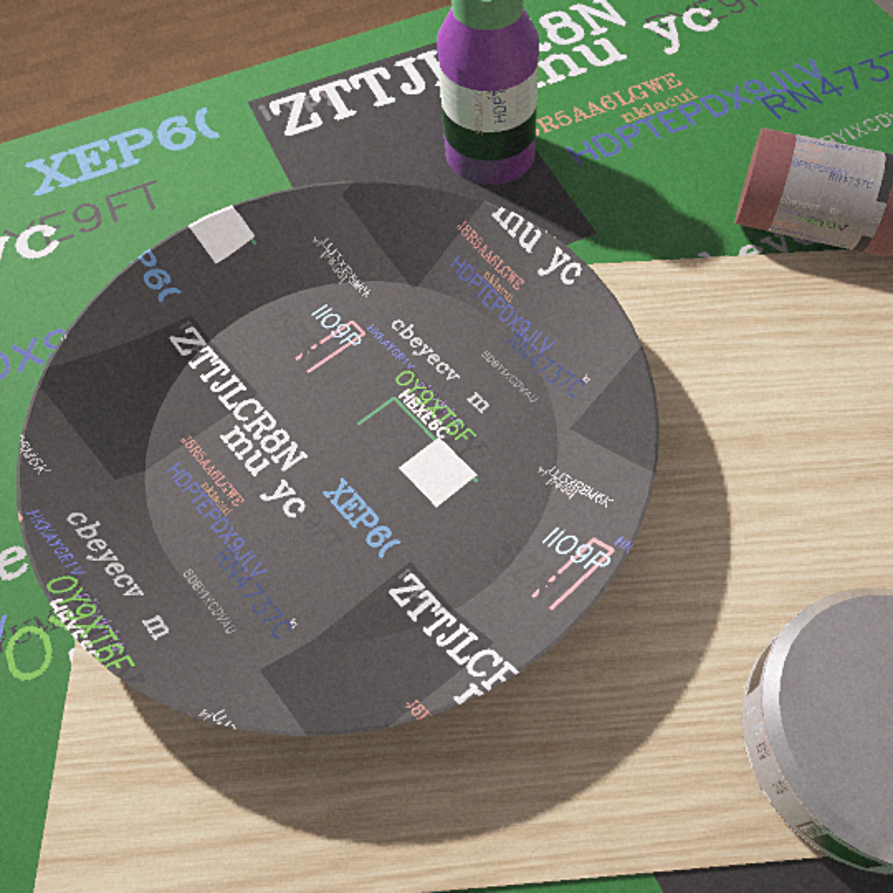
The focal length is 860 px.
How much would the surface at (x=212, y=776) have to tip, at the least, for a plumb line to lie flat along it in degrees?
90
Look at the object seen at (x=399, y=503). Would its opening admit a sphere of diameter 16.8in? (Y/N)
N
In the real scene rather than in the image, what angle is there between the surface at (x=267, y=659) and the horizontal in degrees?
35
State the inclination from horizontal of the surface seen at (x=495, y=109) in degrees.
90
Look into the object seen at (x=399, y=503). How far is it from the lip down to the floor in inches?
1.0
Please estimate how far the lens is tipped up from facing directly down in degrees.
29
